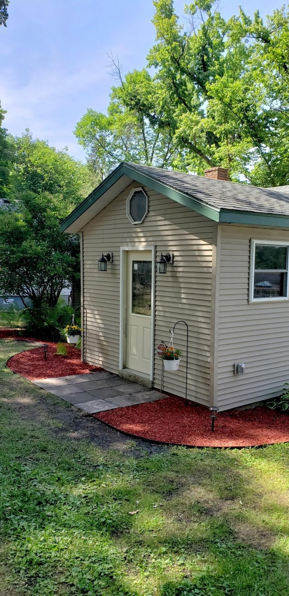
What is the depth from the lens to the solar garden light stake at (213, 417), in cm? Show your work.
Edge pixels: (213, 406), (213, 431)
Physical size across the line of sight ≈ 31.9 cm
Apparent size = 431 - 406 = 25 px
Focal length ≈ 400 px
Depth = focal length × physical size / apparent size = 400 × 31.9 / 25 = 510.4 cm
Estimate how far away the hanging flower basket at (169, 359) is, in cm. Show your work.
Edge pixels: (171, 347), (171, 371)
Physical size across the line of sight ≈ 35.2 cm
Apparent size = 371 - 347 = 24 px
Depth = focal length × physical size / apparent size = 400 × 35.2 / 24 = 586.7 cm
